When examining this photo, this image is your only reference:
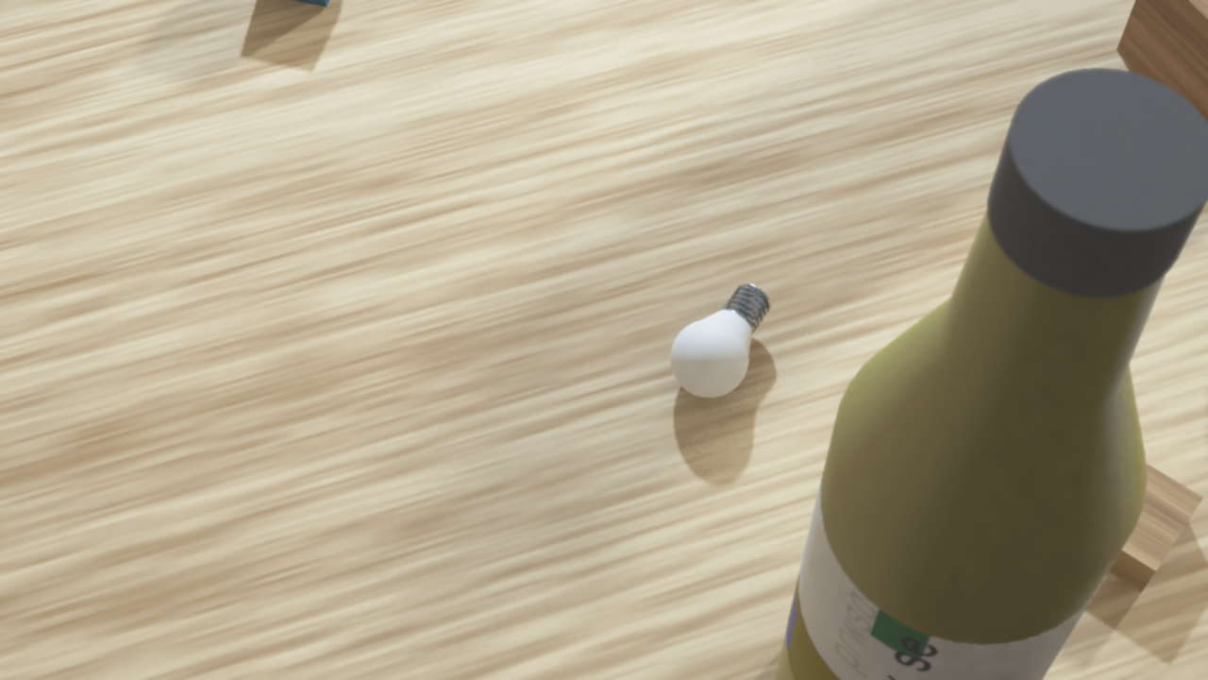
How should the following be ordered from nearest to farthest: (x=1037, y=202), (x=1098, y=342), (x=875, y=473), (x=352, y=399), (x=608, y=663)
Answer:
(x=1037, y=202) → (x=1098, y=342) → (x=875, y=473) → (x=608, y=663) → (x=352, y=399)

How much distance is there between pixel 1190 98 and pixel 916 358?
11.29 inches

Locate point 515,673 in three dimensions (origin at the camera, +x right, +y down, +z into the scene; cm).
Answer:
(-2.3, 8.9, 43.8)

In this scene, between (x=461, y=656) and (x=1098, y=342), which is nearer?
(x=1098, y=342)

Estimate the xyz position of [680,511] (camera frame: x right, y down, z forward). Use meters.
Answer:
(0.022, 0.048, 0.464)

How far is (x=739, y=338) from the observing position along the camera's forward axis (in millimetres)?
472

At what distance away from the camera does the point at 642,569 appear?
17.89 inches

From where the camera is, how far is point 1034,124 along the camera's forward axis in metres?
0.24

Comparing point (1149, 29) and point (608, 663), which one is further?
point (1149, 29)

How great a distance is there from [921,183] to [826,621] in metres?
0.21

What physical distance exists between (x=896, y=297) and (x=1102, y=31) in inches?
5.32

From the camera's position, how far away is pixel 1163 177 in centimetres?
23.6

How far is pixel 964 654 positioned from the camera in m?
0.33

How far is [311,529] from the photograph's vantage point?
0.46 m

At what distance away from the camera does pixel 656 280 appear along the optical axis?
0.51 meters

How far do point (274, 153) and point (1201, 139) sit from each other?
0.35 m

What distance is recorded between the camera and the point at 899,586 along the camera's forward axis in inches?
12.29

